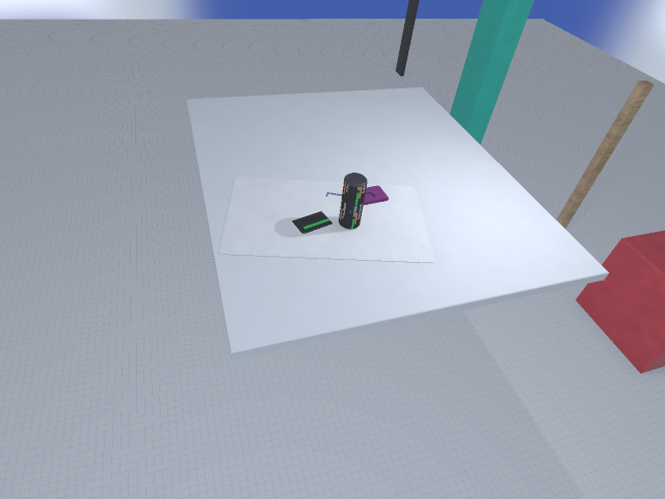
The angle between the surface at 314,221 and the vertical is 90 deg.
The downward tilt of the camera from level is 44 deg.
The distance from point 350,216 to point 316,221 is 9.2 centimetres.
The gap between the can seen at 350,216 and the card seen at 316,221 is 1.5 centimetres.
